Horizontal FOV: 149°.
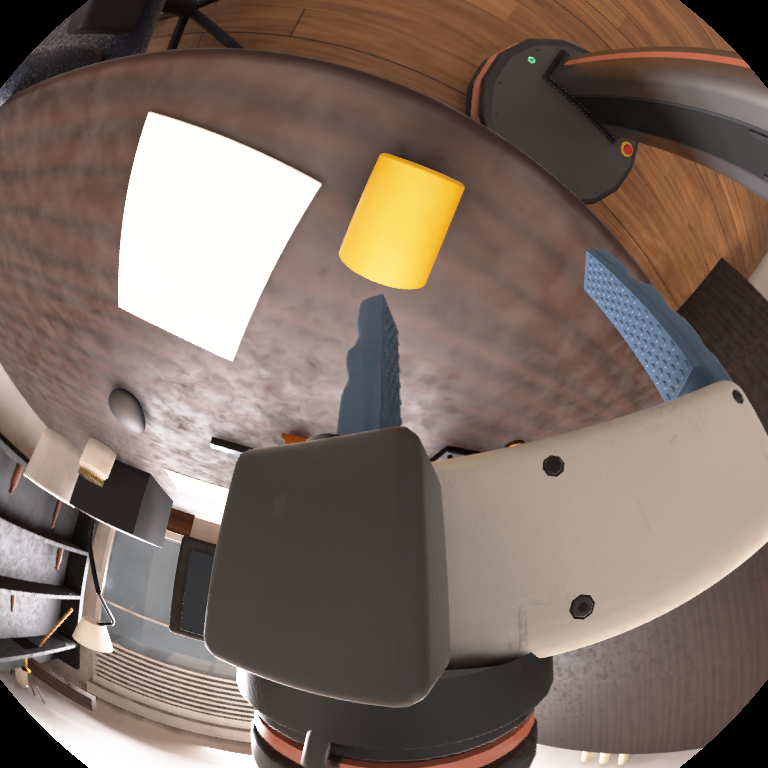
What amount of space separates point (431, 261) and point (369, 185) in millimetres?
67

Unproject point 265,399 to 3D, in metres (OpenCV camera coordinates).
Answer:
(-0.169, 0.022, 0.393)

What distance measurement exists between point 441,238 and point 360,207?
57mm

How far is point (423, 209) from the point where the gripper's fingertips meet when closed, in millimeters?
74

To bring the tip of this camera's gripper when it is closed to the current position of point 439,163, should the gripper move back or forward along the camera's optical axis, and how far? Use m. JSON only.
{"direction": "forward", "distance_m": 0.041}

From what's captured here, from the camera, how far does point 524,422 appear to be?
440 millimetres

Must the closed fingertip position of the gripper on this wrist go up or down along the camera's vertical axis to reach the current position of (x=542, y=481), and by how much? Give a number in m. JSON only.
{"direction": "down", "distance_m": 0.051}

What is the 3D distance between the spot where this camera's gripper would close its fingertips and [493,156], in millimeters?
164

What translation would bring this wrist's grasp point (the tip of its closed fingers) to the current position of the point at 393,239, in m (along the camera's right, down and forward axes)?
(0.002, -0.055, 0.031)

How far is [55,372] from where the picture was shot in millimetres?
339

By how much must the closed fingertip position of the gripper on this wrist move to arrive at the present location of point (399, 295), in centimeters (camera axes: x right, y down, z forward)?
(1.1, -5.0, 13.6)

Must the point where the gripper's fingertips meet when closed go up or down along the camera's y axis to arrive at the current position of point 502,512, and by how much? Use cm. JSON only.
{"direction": "down", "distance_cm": 5.6}

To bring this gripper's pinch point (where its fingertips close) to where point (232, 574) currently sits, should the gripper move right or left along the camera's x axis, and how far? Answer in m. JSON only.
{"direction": "left", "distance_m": 0.024}

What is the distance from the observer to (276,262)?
0.236m

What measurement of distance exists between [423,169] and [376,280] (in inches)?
3.07

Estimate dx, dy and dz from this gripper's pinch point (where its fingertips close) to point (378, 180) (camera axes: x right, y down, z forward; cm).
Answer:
(-0.7, -9.0, 1.5)

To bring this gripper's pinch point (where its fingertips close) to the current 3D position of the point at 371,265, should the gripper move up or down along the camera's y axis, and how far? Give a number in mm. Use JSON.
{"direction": "up", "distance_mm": 42}

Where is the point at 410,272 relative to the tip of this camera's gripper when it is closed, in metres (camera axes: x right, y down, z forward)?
(0.014, -0.040, 0.049)

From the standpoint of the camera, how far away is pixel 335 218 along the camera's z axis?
0.210 metres

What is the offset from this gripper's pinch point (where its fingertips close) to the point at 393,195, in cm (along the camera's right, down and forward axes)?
(0.2, -7.7, 1.4)
